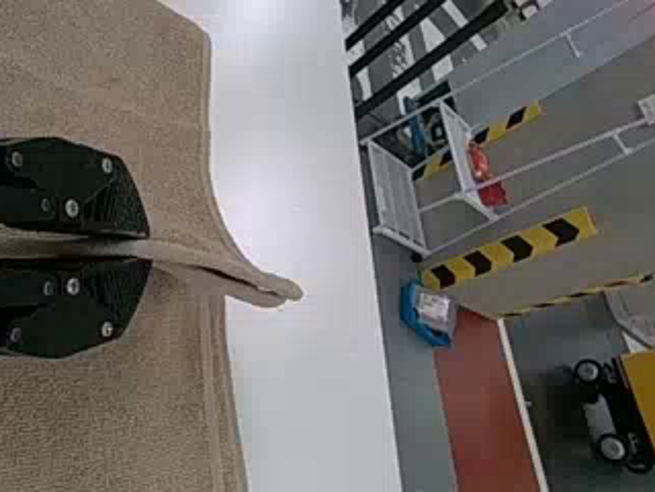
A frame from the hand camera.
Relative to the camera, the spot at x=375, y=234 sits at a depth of 2.1 m.
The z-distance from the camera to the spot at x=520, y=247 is 2.0 m.
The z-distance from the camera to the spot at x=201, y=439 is 0.3 m.
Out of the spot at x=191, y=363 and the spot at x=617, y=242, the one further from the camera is the spot at x=617, y=242.
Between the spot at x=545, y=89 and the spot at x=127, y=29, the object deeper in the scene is the spot at x=545, y=89.
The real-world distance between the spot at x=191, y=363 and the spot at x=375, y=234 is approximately 1.9 m.
